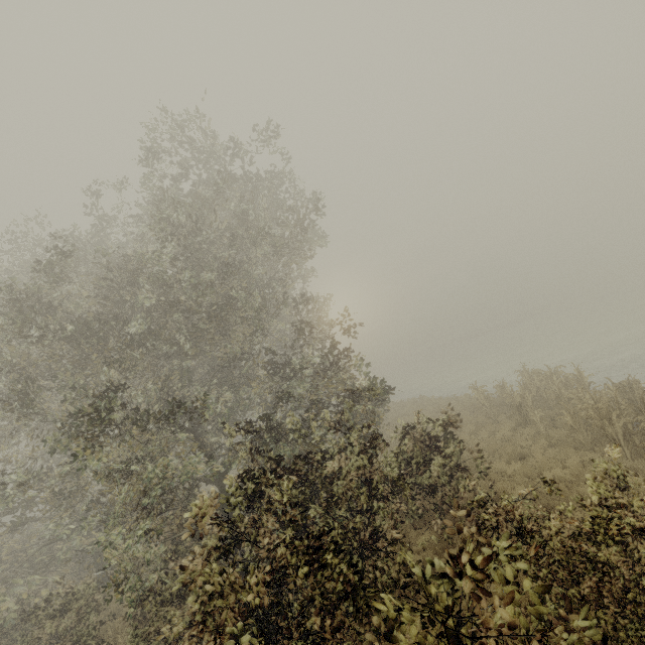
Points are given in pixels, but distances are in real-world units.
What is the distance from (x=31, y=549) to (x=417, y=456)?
669 inches

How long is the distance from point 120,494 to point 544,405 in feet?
56.1

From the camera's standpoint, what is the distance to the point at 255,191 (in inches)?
531

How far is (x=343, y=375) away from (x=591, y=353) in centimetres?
2259

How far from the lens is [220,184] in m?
10.3

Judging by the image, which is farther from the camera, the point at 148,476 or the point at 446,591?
the point at 148,476

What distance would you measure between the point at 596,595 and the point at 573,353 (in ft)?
87.2

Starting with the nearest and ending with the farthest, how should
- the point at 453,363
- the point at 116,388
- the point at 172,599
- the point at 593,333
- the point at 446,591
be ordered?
the point at 446,591 → the point at 116,388 → the point at 172,599 → the point at 593,333 → the point at 453,363

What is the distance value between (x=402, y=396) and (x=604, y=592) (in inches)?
1269

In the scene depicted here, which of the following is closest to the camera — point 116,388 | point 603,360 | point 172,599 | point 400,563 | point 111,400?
point 400,563

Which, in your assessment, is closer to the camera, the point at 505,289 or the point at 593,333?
the point at 593,333

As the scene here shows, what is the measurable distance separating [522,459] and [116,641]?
49.3 ft

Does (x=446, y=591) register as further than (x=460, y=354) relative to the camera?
No

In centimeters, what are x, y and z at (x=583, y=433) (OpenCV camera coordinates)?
(888, 380, 1099)

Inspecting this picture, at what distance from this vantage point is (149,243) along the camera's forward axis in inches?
492

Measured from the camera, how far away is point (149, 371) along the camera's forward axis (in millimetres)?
9281

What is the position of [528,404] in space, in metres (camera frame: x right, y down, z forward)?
(9.35, 3.72, 14.62)

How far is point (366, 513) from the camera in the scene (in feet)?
23.3
